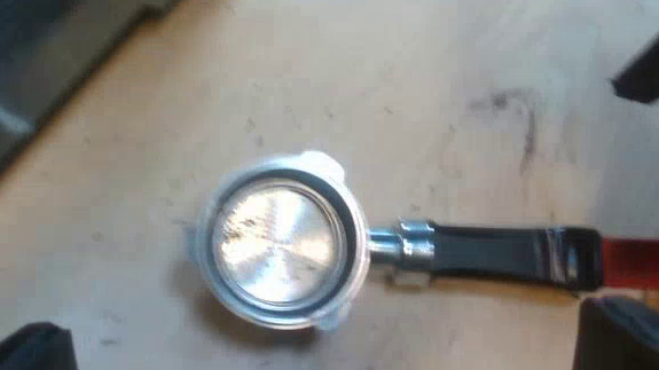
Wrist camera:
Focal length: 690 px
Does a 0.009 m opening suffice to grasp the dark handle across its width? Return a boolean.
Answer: False
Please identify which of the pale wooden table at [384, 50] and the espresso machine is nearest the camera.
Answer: The espresso machine
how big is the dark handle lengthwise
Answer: 0.066 m
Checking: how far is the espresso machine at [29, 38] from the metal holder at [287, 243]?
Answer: 0.119 m
